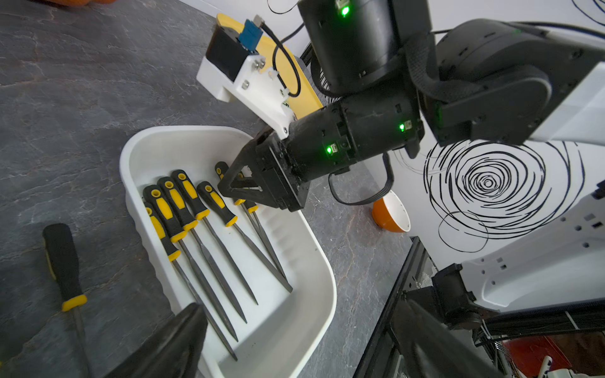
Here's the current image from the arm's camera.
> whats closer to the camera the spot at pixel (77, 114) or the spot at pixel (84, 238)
the spot at pixel (84, 238)
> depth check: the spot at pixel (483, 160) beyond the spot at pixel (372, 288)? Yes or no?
yes
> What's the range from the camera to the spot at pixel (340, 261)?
~15.4 in
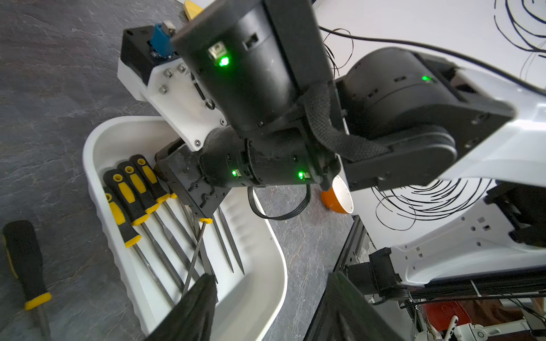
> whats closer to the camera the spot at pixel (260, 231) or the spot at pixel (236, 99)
the spot at pixel (236, 99)
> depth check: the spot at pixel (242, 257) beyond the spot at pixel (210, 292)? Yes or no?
yes
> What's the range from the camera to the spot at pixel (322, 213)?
~21.2 in
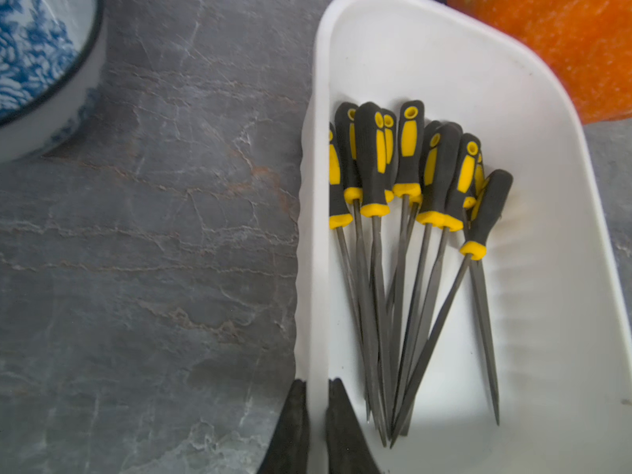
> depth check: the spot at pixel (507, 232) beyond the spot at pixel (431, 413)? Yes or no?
yes
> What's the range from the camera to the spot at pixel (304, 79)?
~7.1 in
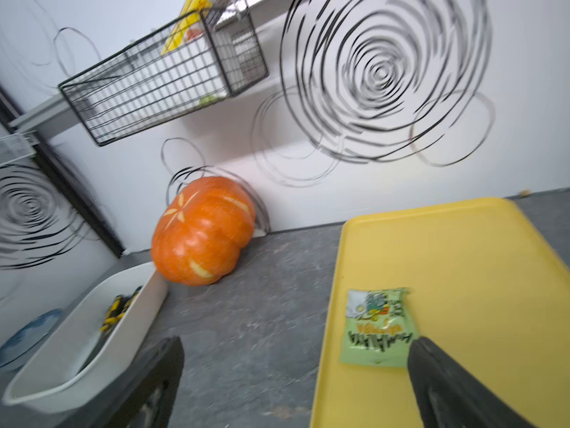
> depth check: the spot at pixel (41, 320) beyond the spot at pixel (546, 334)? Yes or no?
yes
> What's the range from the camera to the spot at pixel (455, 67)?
~14.2 in
